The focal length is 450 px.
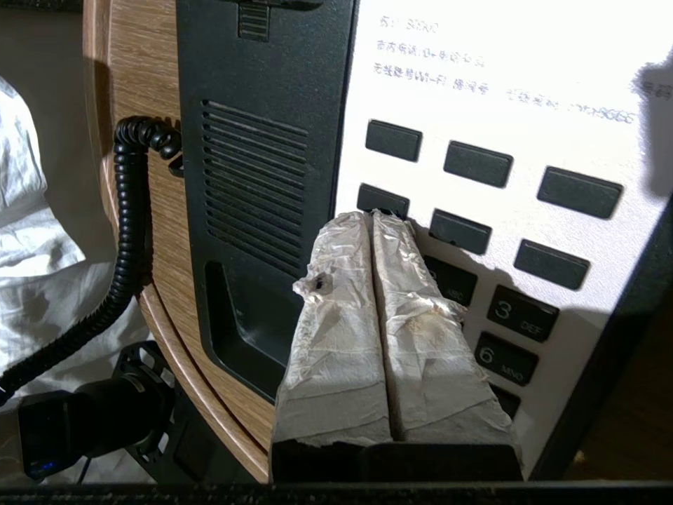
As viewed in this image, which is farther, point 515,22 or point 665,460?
point 665,460

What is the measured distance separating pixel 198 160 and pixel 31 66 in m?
0.46

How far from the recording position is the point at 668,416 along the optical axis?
0.14 metres

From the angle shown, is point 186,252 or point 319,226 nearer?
point 319,226

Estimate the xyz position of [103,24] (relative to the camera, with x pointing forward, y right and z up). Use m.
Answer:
(0.251, -0.132, 0.128)

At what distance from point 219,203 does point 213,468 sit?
0.45 m

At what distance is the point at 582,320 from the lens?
0.11 meters

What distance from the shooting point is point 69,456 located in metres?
0.46

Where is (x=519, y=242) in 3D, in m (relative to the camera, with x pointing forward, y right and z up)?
(0.109, 0.044, 0.002)

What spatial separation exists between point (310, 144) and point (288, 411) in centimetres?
8.5

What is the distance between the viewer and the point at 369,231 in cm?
12.2

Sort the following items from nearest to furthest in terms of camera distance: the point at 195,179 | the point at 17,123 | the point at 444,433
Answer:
the point at 444,433
the point at 195,179
the point at 17,123

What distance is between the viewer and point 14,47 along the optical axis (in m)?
0.47

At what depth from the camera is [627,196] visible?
0.09 meters

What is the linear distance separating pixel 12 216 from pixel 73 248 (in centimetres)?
7.3

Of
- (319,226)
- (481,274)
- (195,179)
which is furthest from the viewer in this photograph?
(195,179)

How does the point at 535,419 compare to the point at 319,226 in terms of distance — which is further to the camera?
the point at 319,226

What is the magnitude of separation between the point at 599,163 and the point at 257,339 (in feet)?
0.53

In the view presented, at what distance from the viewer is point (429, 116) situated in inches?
4.44

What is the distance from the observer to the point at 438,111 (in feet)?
0.36

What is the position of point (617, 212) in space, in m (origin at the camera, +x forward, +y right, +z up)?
(0.095, 0.059, 0.008)

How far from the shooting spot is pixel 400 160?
12.1 cm

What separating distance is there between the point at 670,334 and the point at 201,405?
25.4 centimetres
